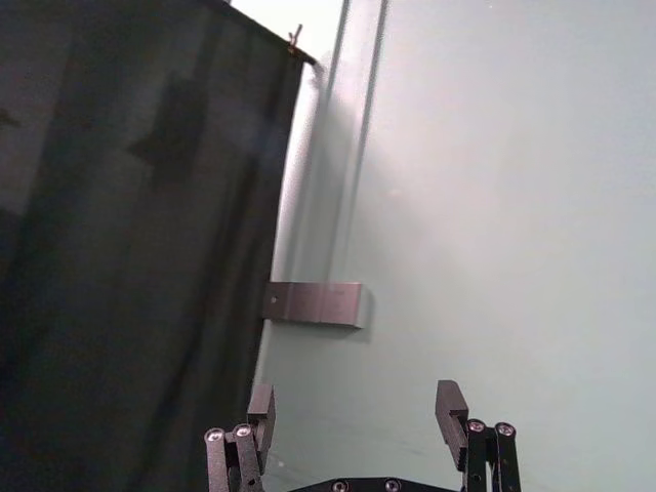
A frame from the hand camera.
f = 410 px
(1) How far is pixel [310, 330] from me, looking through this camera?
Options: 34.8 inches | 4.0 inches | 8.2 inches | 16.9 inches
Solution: 34.8 inches
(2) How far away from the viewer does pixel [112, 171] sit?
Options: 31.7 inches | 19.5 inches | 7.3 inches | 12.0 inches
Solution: 31.7 inches
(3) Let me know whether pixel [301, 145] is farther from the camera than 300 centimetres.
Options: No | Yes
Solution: No
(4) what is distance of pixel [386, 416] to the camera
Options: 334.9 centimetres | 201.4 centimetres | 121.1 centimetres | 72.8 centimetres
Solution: 72.8 centimetres
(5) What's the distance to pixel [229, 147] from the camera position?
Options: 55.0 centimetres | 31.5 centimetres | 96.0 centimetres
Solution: 96.0 centimetres
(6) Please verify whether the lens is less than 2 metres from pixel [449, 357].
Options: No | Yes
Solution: Yes
